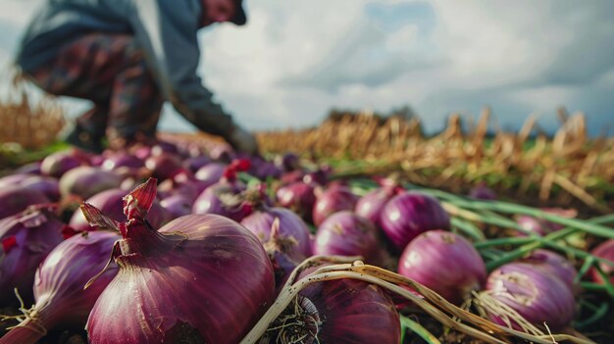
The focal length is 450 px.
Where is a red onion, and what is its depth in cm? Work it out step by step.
Pixel: (115, 211)
Endpoints: (73, 214), (166, 211)
Size in pixels = sqrt((166 - 73)^2 + (214 - 211)^2) = 93 px
Real size: about 7.3 cm
Depth = focal length * real size / size in pixels = 450 * 7.3 / 93 = 35.3 cm
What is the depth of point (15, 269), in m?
0.285
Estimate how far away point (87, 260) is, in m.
0.261
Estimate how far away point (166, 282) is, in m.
0.199
